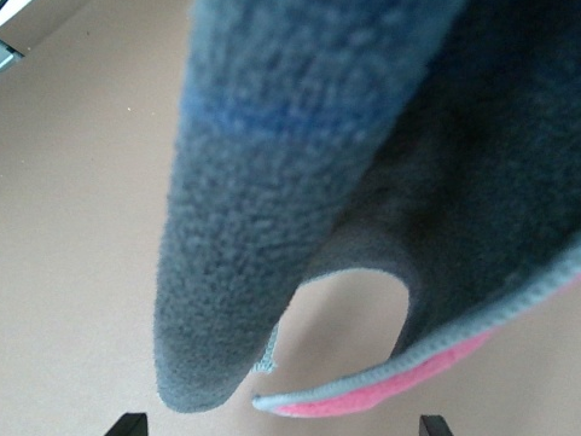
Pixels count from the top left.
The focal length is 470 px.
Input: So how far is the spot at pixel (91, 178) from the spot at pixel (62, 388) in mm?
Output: That's roughly 185 millimeters.
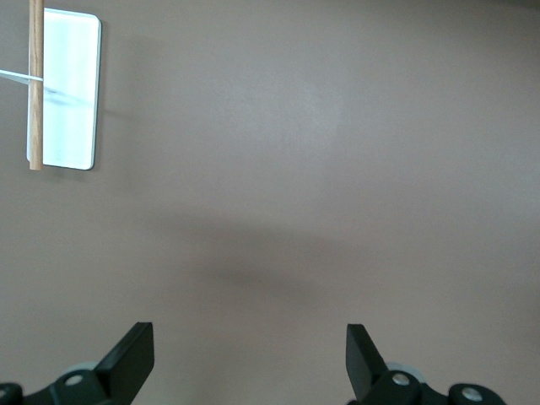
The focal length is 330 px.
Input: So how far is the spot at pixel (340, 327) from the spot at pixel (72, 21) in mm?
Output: That's roughly 661 millimeters.
